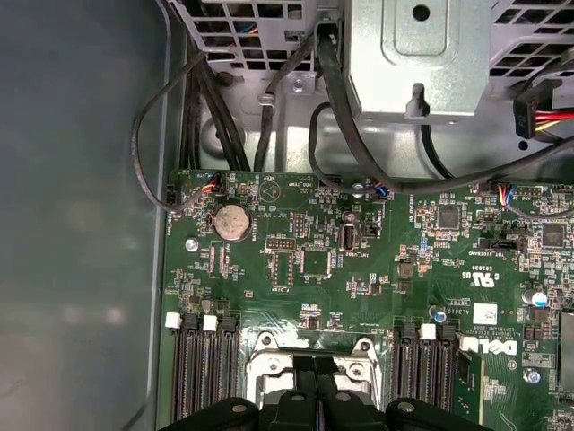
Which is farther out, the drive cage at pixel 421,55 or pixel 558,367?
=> Pixel 558,367
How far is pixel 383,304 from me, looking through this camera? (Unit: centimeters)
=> 20.1 cm
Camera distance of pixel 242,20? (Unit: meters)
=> 0.163 m
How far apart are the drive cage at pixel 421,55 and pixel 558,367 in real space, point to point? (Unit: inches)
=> 7.4 in
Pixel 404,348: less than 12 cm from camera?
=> Nope
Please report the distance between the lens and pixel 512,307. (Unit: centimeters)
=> 19.7 cm
